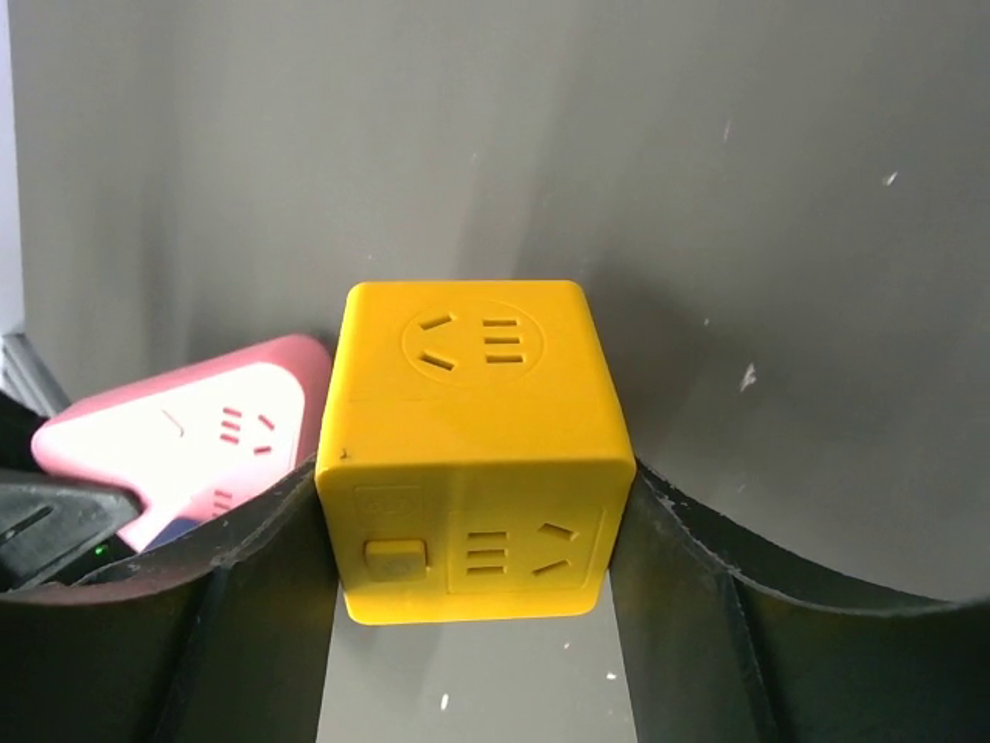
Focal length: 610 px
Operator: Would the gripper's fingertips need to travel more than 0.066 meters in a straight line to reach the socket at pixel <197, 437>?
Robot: yes
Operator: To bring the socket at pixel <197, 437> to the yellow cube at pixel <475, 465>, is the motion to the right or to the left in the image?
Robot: right
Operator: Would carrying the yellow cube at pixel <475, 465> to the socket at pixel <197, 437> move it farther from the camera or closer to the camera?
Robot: farther
